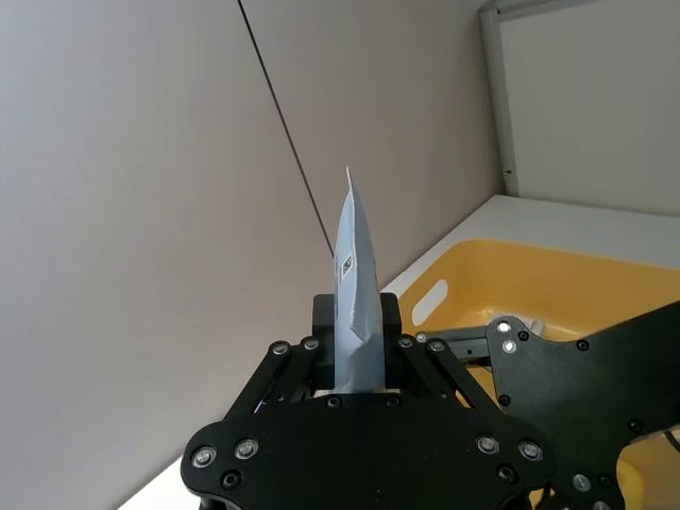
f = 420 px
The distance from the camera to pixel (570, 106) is 676 mm.
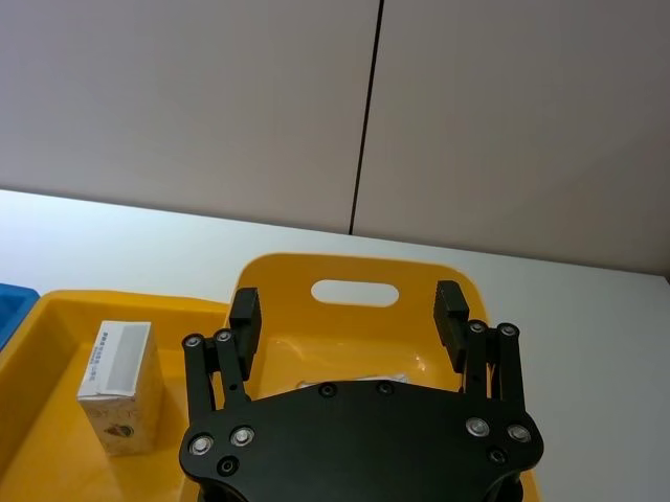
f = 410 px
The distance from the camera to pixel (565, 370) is 444 mm.
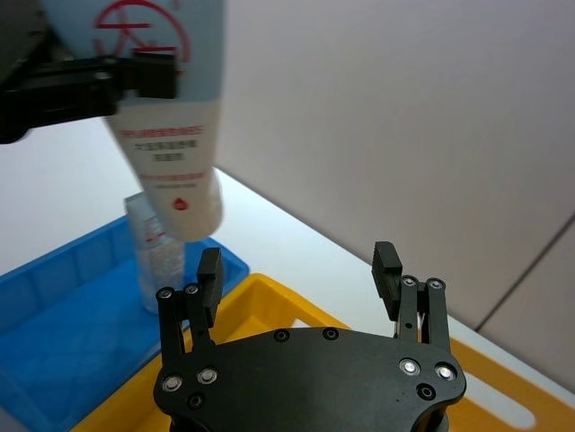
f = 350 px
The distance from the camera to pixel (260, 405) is 96 mm.
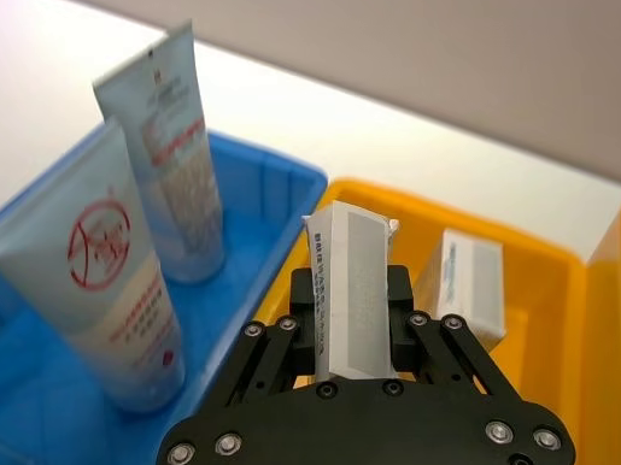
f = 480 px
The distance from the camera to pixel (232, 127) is 479 mm.
